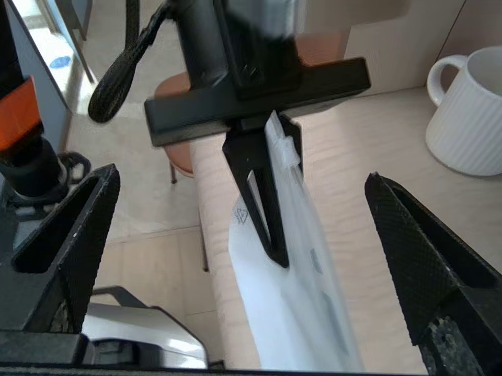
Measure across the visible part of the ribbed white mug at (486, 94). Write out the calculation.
Actual size ≈ 12.7 cm
Edge pixels: (486, 47), (486, 176)
Size in pixels = 176 − 47 = 129 px
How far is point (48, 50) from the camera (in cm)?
191.1
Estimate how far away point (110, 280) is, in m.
1.139
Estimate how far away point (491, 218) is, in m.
0.324
